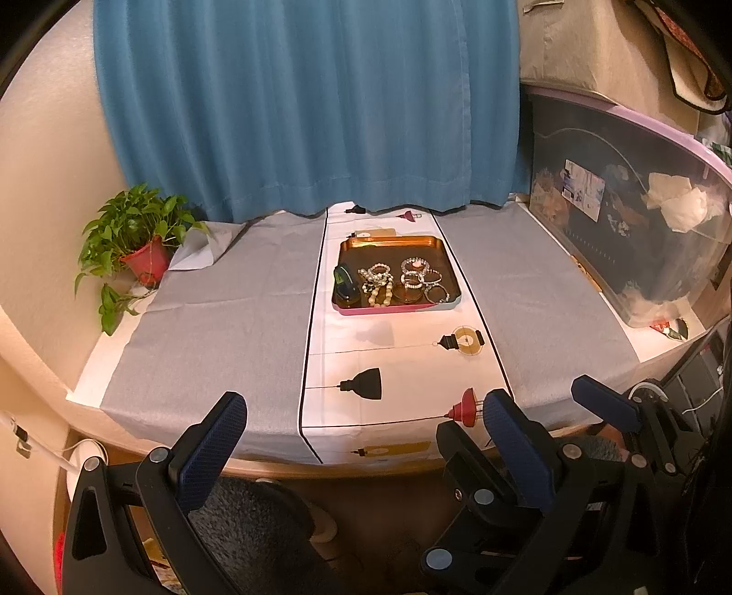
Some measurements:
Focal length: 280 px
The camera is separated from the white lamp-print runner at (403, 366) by 442 millimetres.
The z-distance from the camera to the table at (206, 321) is 562 millimetres.
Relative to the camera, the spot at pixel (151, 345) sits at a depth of 520 millimetres.
